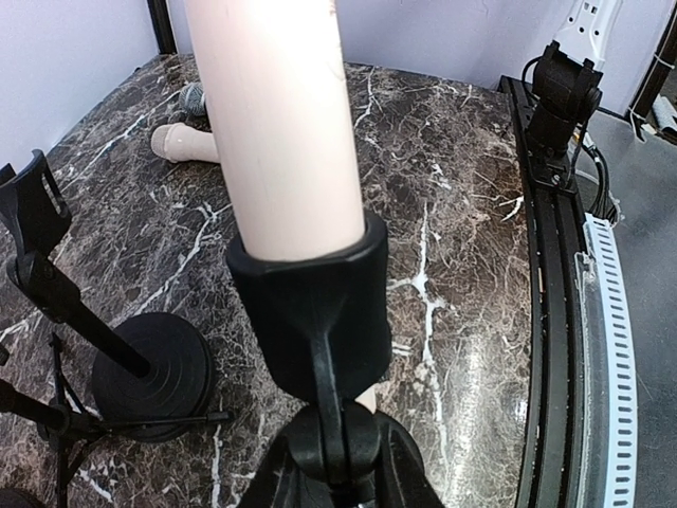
**From this vantage point, how far off is the surface at (444,389)? [cm] Round it. Leave out the unit.**
26

**Next, the distance between the surface at (444,389) and the surface at (207,393). [cm] Round it. Leave out the unit.**
18

**Find the distance between the surface at (133,212) and the camera. [cm] Round it. Leave out the unit.**
37

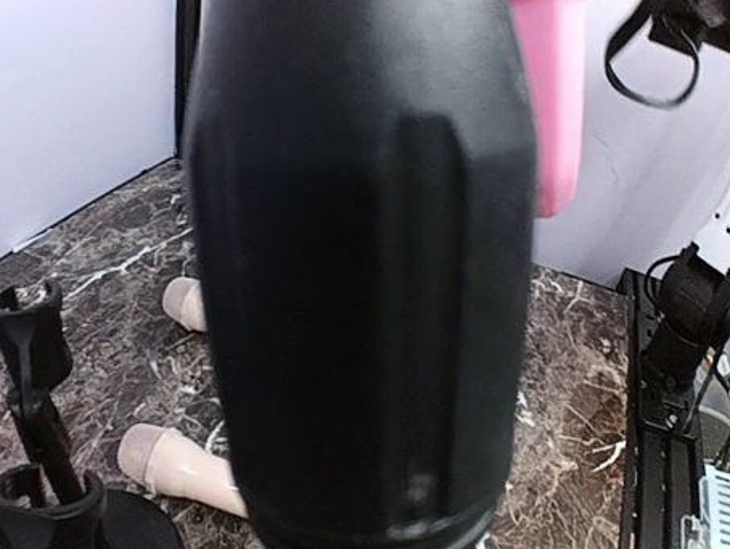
**From this vantage point, how far off is the surface at (123,229)? [cm] Round it. Leave out the unit.**
65

**Next, the distance between the surface at (479,406) and the surface at (573,509). [cm] Round it. Leave out the unit.**
42

**Find the distance between the surface at (320,181) and the camera. [cm] Round it. Leave out the unit.**
4

